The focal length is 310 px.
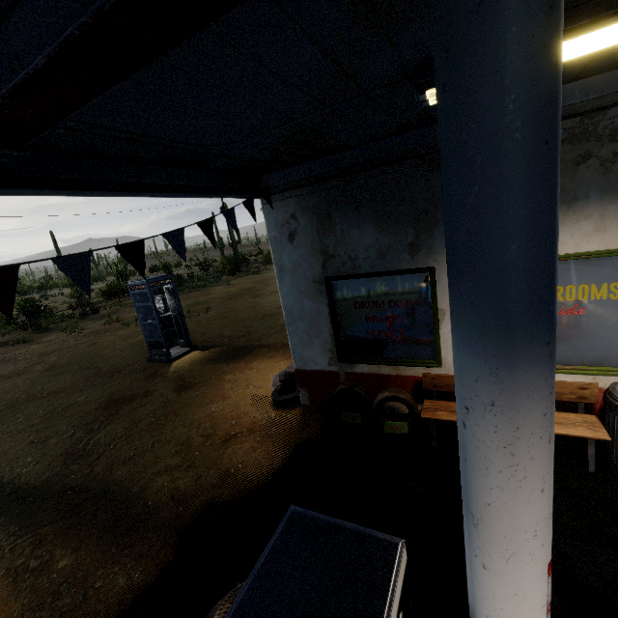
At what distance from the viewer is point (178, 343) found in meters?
11.1

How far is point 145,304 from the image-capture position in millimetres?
9742

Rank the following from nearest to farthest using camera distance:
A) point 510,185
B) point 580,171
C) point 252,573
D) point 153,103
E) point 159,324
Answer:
1. point 510,185
2. point 252,573
3. point 153,103
4. point 580,171
5. point 159,324

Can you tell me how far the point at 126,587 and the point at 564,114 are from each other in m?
6.84

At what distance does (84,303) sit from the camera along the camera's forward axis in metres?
26.2

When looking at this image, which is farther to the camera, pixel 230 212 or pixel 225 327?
pixel 225 327

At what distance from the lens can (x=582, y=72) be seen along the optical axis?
9.52 feet

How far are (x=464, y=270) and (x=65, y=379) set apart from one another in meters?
12.5

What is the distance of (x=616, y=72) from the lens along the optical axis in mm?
2971

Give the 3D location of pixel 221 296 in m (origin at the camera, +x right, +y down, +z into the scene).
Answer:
(-6.03, -0.83, 21.31)

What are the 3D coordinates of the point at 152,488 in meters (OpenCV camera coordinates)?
(-2.38, 2.72, 4.69)

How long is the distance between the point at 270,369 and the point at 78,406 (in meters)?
5.03

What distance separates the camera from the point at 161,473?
496 cm

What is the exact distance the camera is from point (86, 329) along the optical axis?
1752 cm

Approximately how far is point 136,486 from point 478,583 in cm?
518

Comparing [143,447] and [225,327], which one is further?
[225,327]

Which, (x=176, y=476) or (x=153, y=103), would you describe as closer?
(x=153, y=103)

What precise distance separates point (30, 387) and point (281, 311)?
29.9 feet

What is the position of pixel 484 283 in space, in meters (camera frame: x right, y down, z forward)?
(0.48, -0.07, 0.84)

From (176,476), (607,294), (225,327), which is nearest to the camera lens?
(607,294)

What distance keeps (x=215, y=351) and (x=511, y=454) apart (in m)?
10.2

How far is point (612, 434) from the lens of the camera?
359cm

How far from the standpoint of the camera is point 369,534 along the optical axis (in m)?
1.64
